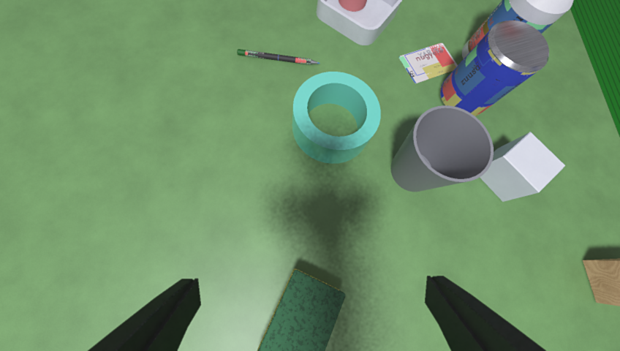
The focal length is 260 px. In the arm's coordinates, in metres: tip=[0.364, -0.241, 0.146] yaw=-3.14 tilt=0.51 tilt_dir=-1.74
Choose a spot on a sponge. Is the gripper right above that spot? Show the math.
Sponge: pixel (303, 315)
Where the gripper would land: (294, 267)
Offset right in the image ≈ 0.009 m
Offset up in the image ≈ -0.046 m
Image right, in the arm's axes = (cos(yaw), sin(yaw)) = (cos(-3.14), sin(-3.14)) = (-1.000, -0.002)
Image up, in the arm's axes = (-sin(yaw), cos(yaw)) = (0.002, -1.000)
Move = offset right * image right + offset up * image up = 0.009 * (-1.000, -0.002) + (-0.046) * (0.002, -1.000) = (-0.009, 0.046) m
Target = tip + move = (0.364, -0.241) + (-0.009, 0.046) = (0.355, -0.195) m
Length of the move = sqrt((-0.009)^2 + 0.046^2) = 0.047 m
Lined up (within 0.02 m)? 0.047 >= 0.02, so no
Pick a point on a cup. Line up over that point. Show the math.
Cup: pixel (444, 150)
Where the gripper would land: (294, 267)
Offset right in the image ≈ 0.190 m
Offset up in the image ≈ 0.141 m
Image right, in the arm's axes = (cos(yaw), sin(yaw)) = (cos(-3.14), sin(-3.14)) = (-1.000, -0.002)
Image up, in the arm's axes = (-sin(yaw), cos(yaw)) = (0.002, -1.000)
Move = offset right * image right + offset up * image up = 0.190 * (-1.000, -0.002) + 0.141 * (0.002, -1.000) = (-0.190, -0.141) m
Target = tip + move = (0.364, -0.241) + (-0.190, -0.141) = (0.174, -0.382) m
Length of the move = sqrt((-0.190)^2 + (-0.141)^2) = 0.237 m
Lined up already (within 0.02 m)? 0.237 >= 0.02, so no
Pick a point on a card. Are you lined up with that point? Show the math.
Card: pixel (428, 63)
Where the gripper would land: (294, 267)
Offset right in the image ≈ 0.212 m
Offset up in the image ≈ 0.307 m
Image right, in the arm's axes = (cos(yaw), sin(yaw)) = (cos(-3.14), sin(-3.14)) = (-1.000, -0.002)
Image up, in the arm's axes = (-sin(yaw), cos(yaw)) = (0.002, -1.000)
Move = offset right * image right + offset up * image up = 0.212 * (-1.000, -0.002) + 0.307 * (0.002, -1.000) = (-0.211, -0.307) m
Target = tip + move = (0.364, -0.241) + (-0.211, -0.307) = (0.153, -0.548) m
Length of the move = sqrt((-0.211)^2 + (-0.307)^2) = 0.373 m
Lined up (within 0.02 m)? 0.373 >= 0.02, so no
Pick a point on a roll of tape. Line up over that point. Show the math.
Roll of tape: pixel (343, 96)
Where the gripper would land: (294, 267)
Offset right in the image ≈ 0.065 m
Offset up in the image ≈ 0.223 m
Image right, in the arm's axes = (cos(yaw), sin(yaw)) = (cos(-3.14), sin(-3.14)) = (-1.000, -0.002)
Image up, in the arm's axes = (-sin(yaw), cos(yaw)) = (0.002, -1.000)
Move = offset right * image right + offset up * image up = 0.065 * (-1.000, -0.002) + 0.223 * (0.002, -1.000) = (-0.065, -0.223) m
Target = tip + move = (0.364, -0.241) + (-0.065, -0.223) = (0.299, -0.464) m
Length of the move = sqrt((-0.065)^2 + (-0.223)^2) = 0.232 m
Lined up already (within 0.02 m)? 0.232 >= 0.02, so no
